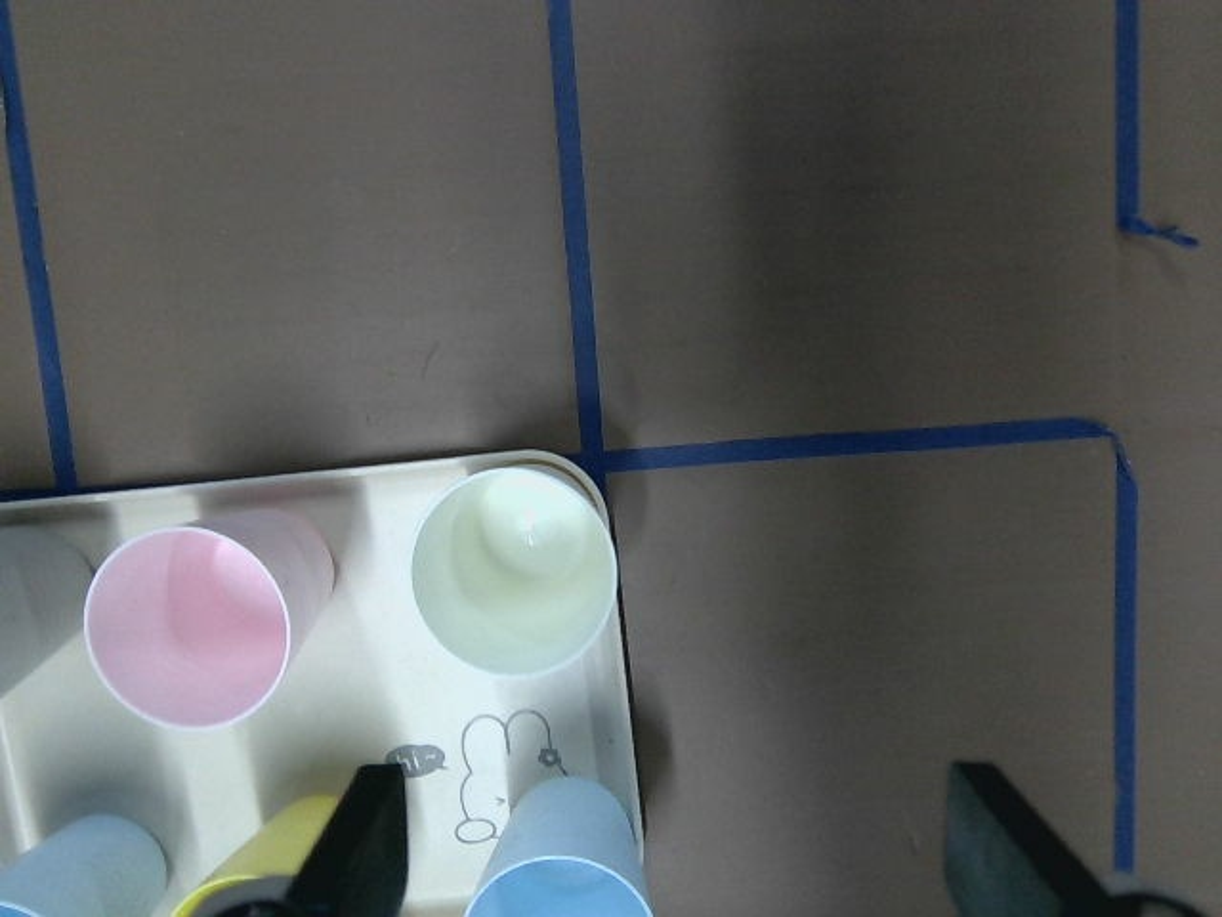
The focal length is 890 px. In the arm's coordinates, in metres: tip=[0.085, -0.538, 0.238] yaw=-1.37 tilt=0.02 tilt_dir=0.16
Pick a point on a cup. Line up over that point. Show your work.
Cup: at (201, 610)
Spot straight below the gripper: (647, 536)
Gap right in the picture: about -0.191 m
Gap up in the picture: about -0.021 m
Picture right, in the arm's axes = (cos(yaw), sin(yaw)) = (cos(-1.37), sin(-1.37)) = (0.199, -0.980)
Picture up, in the arm's axes = (-sin(yaw), cos(yaw)) = (0.980, 0.199)
Move = gap right * picture right + gap up * picture up = -0.191 * (0.199, -0.980) + (-0.021) * (0.980, 0.199) = (-0.059, 0.183) m
Target = tip + move = (0.085, -0.538) + (-0.059, 0.183) = (0.026, -0.355) m
Distance to move = sqrt((-0.059)^2 + 0.183^2) = 0.192 m
Lined up before moving (within 0.02 m)? 0.192 >= 0.02, so no
